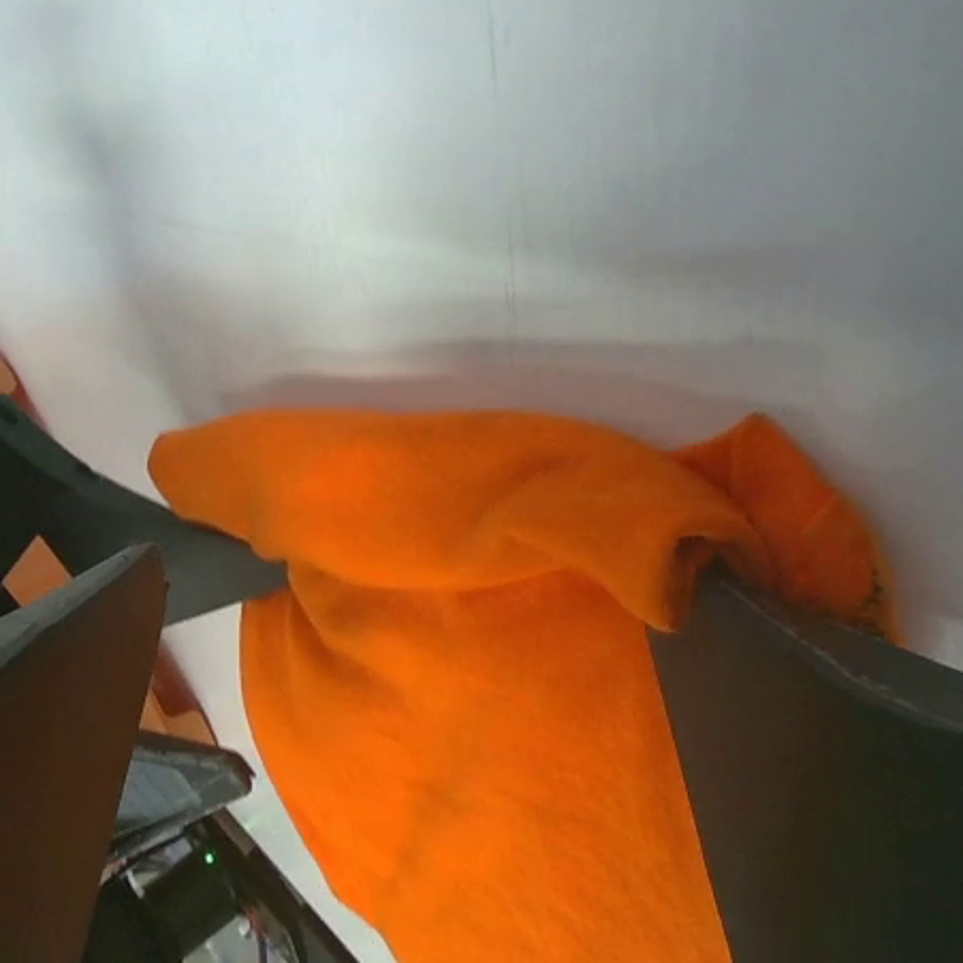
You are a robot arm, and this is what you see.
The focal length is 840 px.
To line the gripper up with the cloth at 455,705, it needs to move 1.3 cm to the right.
